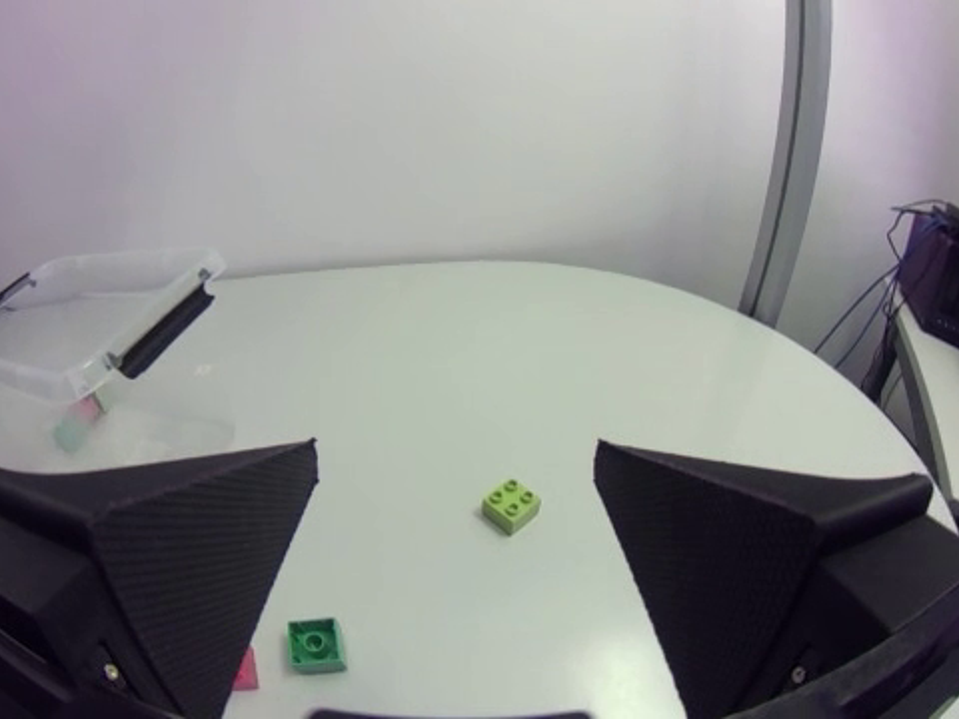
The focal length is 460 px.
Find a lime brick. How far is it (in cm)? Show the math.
Position in the image: (512, 506)
Edge pixels: (492, 524), (529, 487)
Span in pixels = sqrt((529 - 492)^2 + (524 - 487)^2) = 52 px
Physical span: about 3.8 cm
Depth = focal length * physical span / span in pixels = 460 * 3.8 / 52 = 33.6 cm
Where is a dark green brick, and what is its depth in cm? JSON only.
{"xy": [316, 640], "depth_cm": 22.4}
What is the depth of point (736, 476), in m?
0.06
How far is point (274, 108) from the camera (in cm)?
57.6
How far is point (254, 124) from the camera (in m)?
0.58
